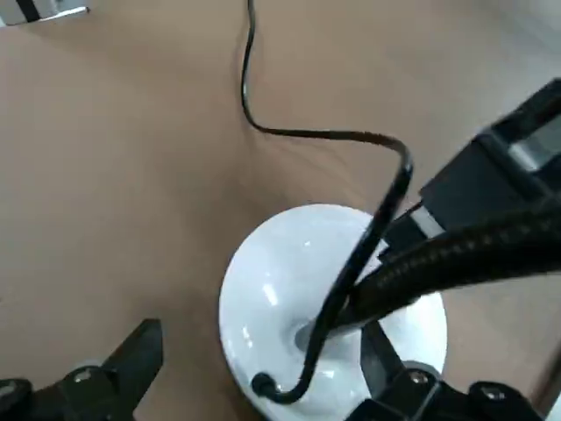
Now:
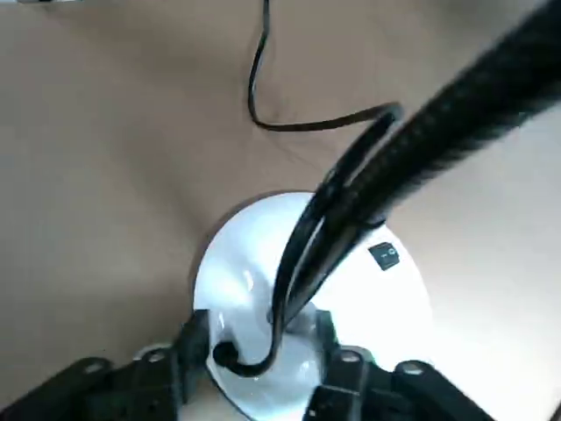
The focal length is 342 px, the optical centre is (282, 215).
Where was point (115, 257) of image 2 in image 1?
[132, 275]
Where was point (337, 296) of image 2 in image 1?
hidden
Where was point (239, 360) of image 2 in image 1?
moved
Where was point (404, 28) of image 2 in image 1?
[392, 8]
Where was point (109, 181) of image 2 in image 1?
[116, 200]
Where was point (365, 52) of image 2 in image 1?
[354, 38]
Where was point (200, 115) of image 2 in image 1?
[197, 124]
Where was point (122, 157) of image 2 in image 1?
[126, 175]
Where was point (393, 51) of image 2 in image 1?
[382, 34]
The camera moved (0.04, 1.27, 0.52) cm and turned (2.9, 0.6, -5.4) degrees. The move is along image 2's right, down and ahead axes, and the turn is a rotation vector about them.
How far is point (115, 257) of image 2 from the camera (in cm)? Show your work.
Match in image 1: (132, 275)
Lens distortion: small
With the camera's turn undone = (132, 275) rotated by (-2.9, -0.6, 5.4) degrees = (120, 278)
Shift in y = 278 - 257 = 21 px
Pixels from centre = 278 - 215 = 63 px
Depth = (focal length × move down - pixels from centre × move ahead) / shift = (342 × 1.27 - 63 × 0.52) / 21 = (434.34 - 32.76) / 21 = 401.58 / 21 = 19.1 cm
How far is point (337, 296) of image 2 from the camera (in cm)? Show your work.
Match in image 1: hidden, so can't triangulate
Depth by eye ≈ 19.7 cm
